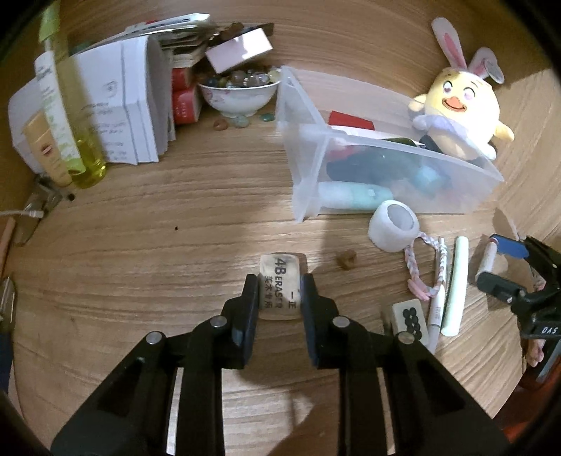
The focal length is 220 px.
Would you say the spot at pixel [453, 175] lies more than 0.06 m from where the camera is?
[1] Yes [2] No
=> [1]
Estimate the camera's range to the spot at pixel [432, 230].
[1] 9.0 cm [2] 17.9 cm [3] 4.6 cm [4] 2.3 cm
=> [2]
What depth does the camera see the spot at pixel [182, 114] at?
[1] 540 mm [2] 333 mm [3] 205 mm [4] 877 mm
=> [3]
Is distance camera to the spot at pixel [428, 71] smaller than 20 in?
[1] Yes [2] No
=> [1]
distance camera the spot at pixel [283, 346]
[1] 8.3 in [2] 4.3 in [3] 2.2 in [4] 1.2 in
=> [2]
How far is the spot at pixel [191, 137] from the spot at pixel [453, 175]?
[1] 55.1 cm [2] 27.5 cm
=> [2]
